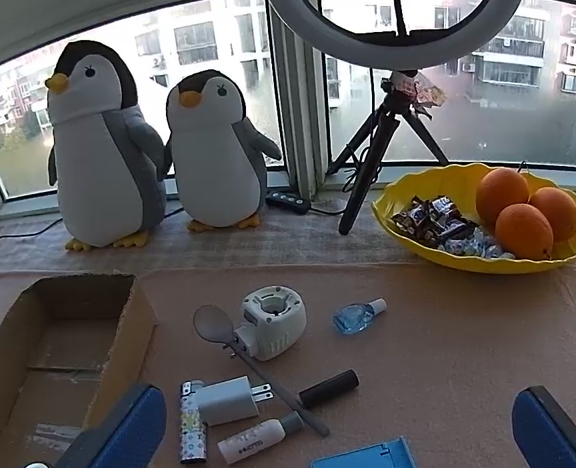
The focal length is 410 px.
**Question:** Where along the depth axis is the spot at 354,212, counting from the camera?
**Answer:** 52.1 cm

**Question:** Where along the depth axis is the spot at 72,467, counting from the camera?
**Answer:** 6.9 cm

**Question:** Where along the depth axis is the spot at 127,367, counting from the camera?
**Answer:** 35.3 cm

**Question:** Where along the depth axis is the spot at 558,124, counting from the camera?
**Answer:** 53.9 cm

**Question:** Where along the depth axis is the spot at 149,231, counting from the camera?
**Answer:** 59.9 cm

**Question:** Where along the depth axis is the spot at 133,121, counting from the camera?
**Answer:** 53.1 cm

